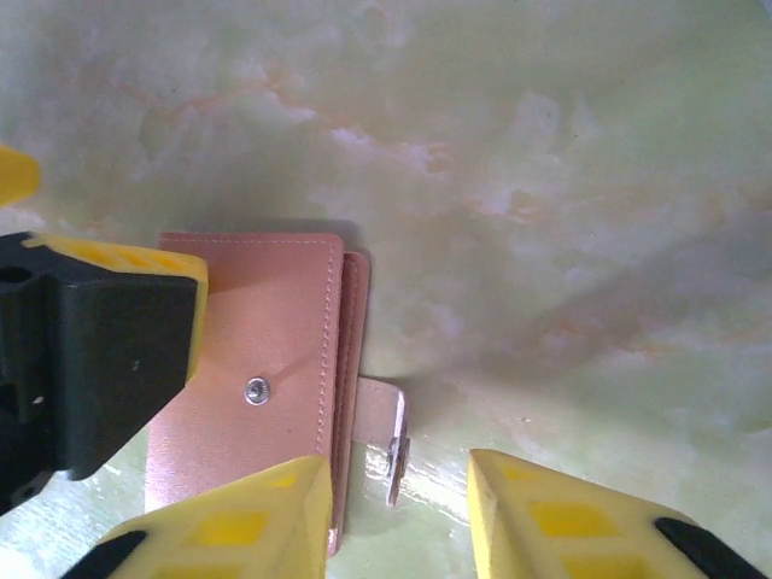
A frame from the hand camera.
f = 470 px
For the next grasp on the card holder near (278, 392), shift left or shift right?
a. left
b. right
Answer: a
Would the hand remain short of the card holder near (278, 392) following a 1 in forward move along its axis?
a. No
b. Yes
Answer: b
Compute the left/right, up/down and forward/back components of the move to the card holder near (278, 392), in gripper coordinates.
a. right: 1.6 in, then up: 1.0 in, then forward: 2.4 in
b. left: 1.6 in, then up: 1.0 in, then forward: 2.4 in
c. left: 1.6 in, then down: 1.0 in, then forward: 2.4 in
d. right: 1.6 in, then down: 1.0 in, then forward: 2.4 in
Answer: c
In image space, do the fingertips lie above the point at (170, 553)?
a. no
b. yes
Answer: b
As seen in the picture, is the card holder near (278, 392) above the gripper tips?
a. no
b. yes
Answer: b
